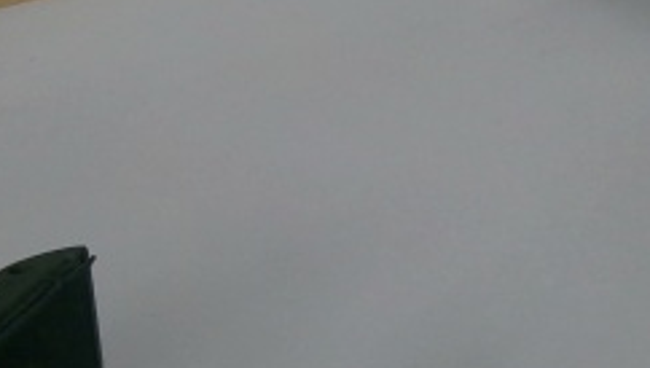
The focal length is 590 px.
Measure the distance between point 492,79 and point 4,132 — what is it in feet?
0.730

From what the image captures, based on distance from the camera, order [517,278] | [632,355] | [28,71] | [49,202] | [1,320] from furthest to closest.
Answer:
[28,71]
[49,202]
[517,278]
[632,355]
[1,320]

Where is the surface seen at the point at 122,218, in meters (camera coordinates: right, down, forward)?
(-0.073, 0.013, 0.210)

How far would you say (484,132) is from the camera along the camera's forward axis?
0.253 meters

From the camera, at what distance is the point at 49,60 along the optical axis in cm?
29.6

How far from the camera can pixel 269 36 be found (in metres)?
0.317

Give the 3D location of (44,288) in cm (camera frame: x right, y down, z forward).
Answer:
(-3.7, 1.4, 7.6)

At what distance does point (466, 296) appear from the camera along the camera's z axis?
0.606 ft

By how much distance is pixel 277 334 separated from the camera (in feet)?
0.565

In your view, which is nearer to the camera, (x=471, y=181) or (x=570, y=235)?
(x=570, y=235)

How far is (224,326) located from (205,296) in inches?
0.54

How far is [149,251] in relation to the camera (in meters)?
0.198

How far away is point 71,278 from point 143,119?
18.6 cm

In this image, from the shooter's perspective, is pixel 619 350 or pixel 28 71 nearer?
pixel 619 350

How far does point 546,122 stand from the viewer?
0.259 m

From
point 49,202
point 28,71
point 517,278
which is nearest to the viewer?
point 517,278

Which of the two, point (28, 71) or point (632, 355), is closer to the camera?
point (632, 355)

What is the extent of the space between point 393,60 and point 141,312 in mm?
182

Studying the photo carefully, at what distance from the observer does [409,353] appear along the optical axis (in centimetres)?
16.8

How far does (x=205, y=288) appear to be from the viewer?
7.31 inches

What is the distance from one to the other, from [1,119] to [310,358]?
0.601 feet

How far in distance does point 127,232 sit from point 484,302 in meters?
0.124

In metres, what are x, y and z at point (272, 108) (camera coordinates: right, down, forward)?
(-0.023, -0.033, 0.264)
